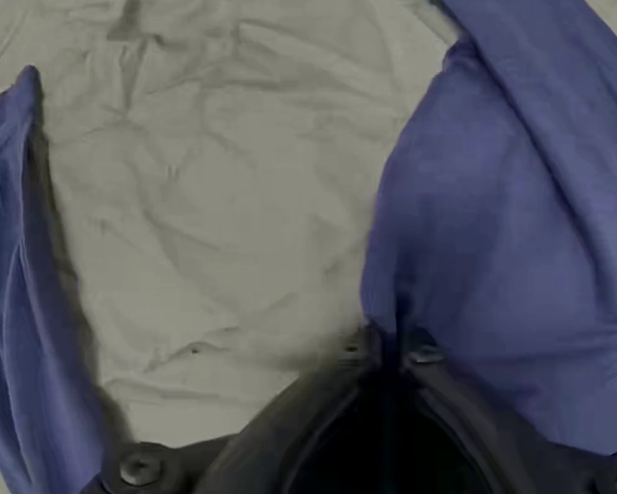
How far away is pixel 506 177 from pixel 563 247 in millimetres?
36

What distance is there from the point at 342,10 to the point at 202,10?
0.083m

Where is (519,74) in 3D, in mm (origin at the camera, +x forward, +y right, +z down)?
(115, 87, -71)

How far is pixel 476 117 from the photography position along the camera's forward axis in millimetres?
121

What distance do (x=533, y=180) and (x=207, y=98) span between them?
0.149 metres

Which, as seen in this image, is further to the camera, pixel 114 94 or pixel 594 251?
pixel 114 94

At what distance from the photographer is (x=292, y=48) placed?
15.0cm

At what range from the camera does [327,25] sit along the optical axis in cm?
15.2

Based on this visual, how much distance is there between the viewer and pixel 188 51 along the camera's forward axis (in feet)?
0.521

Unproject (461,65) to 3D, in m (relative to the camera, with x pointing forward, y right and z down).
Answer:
(0.127, 0.064, -0.078)

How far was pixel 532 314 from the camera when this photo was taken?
111 mm

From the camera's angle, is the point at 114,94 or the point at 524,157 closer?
the point at 524,157

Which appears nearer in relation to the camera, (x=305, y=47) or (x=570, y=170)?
(x=570, y=170)

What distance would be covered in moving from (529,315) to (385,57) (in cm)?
13.0

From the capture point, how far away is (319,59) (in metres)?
0.149

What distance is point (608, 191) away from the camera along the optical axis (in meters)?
0.102

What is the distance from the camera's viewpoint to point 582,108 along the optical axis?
0.107 metres

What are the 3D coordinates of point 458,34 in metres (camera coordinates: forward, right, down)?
(0.130, 0.066, -0.098)

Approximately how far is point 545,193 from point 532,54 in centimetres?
6.6

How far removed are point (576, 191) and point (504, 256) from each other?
0.040 meters

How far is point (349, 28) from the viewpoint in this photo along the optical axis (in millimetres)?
151
